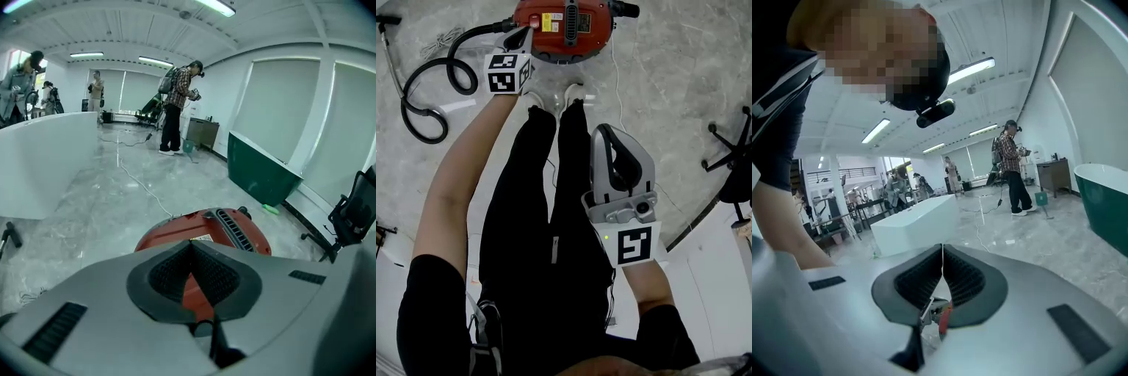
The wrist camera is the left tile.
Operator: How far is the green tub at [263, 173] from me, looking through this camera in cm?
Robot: 118 cm
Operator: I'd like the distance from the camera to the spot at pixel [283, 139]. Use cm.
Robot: 148 cm
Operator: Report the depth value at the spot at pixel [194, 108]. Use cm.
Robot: 332 cm
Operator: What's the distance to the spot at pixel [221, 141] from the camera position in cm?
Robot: 261 cm
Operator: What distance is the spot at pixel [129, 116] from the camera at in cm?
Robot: 429 cm
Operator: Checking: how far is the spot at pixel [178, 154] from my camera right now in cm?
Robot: 207 cm
